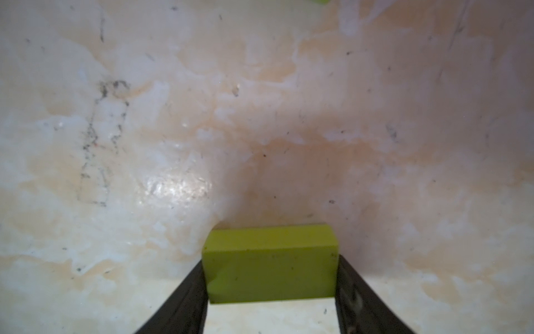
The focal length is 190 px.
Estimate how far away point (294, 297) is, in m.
0.088
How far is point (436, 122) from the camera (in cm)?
8.3
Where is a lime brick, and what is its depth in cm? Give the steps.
Location: (264, 263)
Edges: (203, 267), (338, 260)
Apparent span = √((338 - 203)² + (267 - 260)²) = 135 px
Physical span ≈ 6.0 cm
Depth = focal length · physical span / apparent span = 190 · 6.0 / 135 = 8.4 cm
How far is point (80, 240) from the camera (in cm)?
9.5
